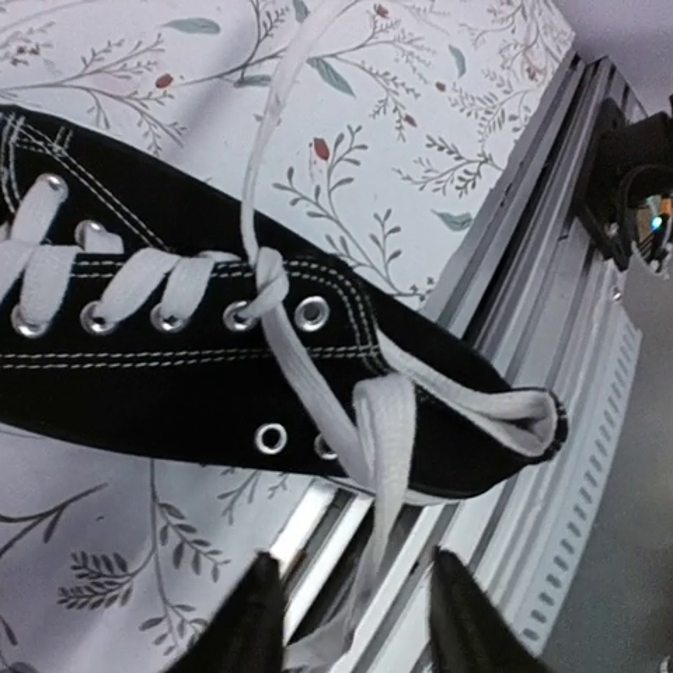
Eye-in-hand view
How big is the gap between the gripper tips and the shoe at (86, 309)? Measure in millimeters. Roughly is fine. It measures 83 mm.
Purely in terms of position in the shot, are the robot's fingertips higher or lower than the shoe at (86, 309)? The robot's fingertips are lower in the shot.
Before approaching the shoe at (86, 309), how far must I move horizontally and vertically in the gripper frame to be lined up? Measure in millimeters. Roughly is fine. Move the gripper 61 mm left and 50 mm up.
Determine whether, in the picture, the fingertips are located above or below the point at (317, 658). In the picture, the fingertips are above the point at (317, 658).
